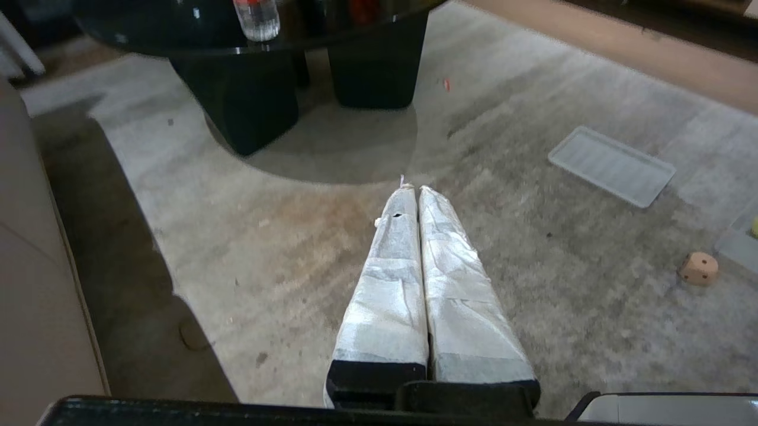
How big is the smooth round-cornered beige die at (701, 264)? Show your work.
Real span ≈ 6.7 cm
Endpoints: (692, 284), (707, 254)
Span in the image = √((707 − 692)² + (284 − 254)²) = 34 px
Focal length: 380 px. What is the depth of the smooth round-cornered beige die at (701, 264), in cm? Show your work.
Depth = focal length × real span / span in the image = 380 × 6.7 / 34 = 74.9 cm
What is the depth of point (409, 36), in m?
1.03
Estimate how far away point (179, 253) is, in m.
0.93
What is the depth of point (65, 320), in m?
0.58
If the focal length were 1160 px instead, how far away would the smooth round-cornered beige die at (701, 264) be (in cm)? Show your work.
Depth = focal length × real span / span in the image = 1160 × 6.7 / 34 = 228.6 cm
